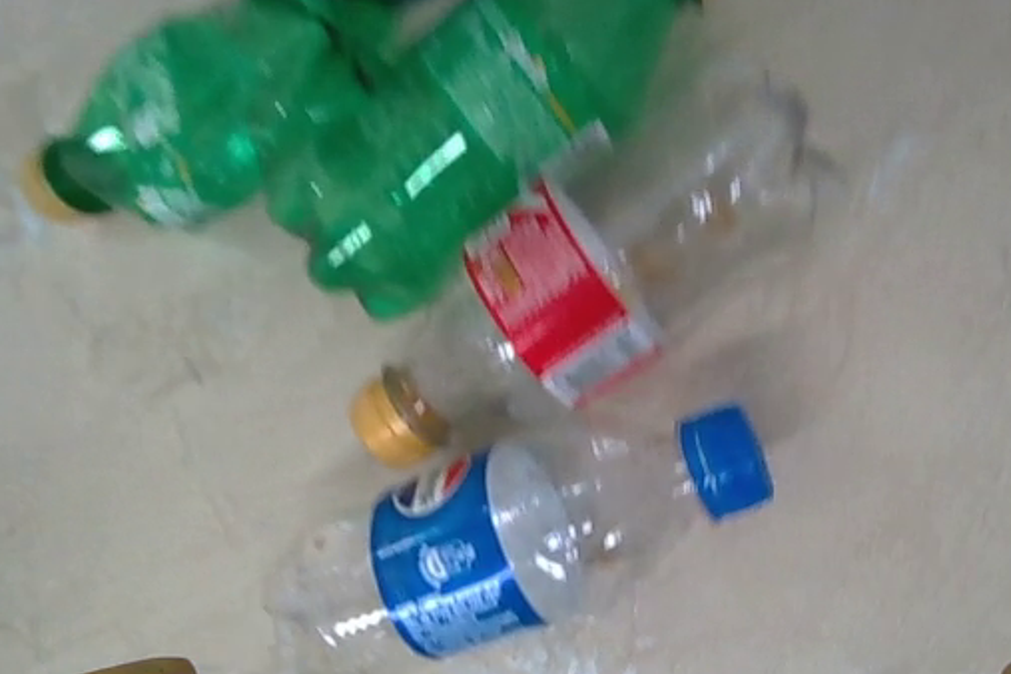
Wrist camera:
Q: If the camera can't move and both are equally far away, which of the red label at (547, 296) or the blue-capped bottle at (517, 539) would need a more wide-angle setting to fill the picture?
A: The blue-capped bottle.
Q: Tearing strips off a print of this image starting at its top, which of the red label at (547, 296) or the blue-capped bottle at (517, 539) is torn away first?
A: The red label.
Q: Set down on a tray, which would leave more free space on it, the blue-capped bottle at (517, 539) or the red label at (547, 296)?
A: The red label.
Q: Going from the bottom of the image toward the top, which do you get to later: the blue-capped bottle at (517, 539) or the green bottle at (539, 66)?
A: The green bottle.
